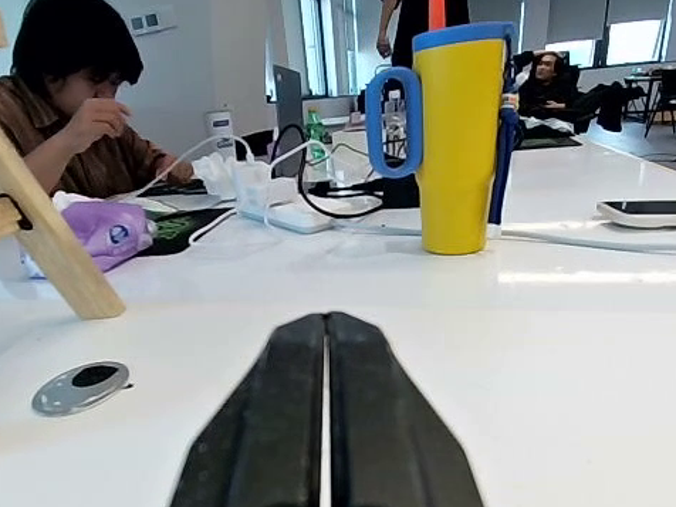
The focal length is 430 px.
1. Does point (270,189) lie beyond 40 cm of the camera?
yes
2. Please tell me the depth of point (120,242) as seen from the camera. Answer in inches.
Approximately 21.5 in.
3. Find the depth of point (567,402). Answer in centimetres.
Roughly 22.7 cm from the viewpoint.
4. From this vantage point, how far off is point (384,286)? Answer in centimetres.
40.3 cm or so.
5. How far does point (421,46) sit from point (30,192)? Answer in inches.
Roughly 13.9 in in a straight line.
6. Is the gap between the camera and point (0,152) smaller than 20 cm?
no
